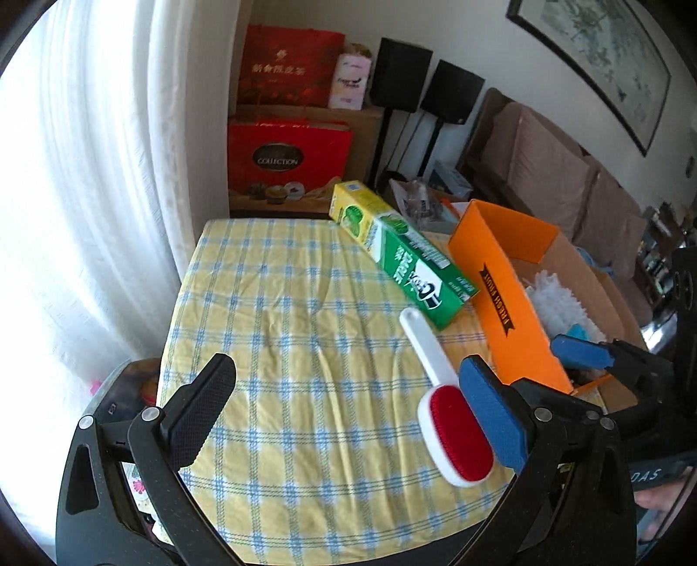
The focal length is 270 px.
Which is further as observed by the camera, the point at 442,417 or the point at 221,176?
the point at 221,176

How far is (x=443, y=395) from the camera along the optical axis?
0.715 ft

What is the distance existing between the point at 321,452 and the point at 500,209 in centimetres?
40.7

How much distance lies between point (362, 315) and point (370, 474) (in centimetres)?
17.0

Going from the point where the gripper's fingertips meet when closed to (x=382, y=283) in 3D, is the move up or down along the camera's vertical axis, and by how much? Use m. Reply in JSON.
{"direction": "up", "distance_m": 0.031}

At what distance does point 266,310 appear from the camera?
0.275m

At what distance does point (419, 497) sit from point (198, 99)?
0.571 m

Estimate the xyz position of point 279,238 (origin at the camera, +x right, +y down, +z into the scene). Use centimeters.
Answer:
(-8.9, -5.6, 34.7)

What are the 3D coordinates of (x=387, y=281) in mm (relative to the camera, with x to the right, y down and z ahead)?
(53, 1, 339)

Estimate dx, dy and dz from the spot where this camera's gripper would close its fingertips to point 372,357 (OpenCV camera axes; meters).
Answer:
(0.027, 0.043, 0.133)

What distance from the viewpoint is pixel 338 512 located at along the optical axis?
0.156 metres

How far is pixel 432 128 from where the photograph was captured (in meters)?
0.949

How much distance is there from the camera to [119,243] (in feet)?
0.881

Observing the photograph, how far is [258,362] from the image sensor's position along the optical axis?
0.235 meters

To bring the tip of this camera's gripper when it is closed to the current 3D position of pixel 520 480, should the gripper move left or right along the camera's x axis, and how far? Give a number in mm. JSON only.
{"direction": "right", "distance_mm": 42}

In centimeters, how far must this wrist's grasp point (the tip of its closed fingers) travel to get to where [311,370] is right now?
12.4

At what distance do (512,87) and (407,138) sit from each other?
23.36 inches

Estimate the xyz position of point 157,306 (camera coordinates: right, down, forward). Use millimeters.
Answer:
(-344, 47, 404)

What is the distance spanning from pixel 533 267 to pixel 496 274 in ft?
0.812

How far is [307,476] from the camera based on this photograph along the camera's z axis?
0.174 m

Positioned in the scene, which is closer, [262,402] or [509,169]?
[262,402]

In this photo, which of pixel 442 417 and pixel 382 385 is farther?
pixel 382 385

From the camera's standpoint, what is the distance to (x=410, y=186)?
31.11 inches

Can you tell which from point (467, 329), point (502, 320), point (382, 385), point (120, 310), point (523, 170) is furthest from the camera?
point (523, 170)

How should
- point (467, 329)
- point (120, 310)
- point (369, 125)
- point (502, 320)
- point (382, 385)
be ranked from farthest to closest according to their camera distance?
point (369, 125) → point (120, 310) → point (467, 329) → point (502, 320) → point (382, 385)

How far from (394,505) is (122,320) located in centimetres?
49.0

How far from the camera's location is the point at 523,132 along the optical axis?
2.517 ft
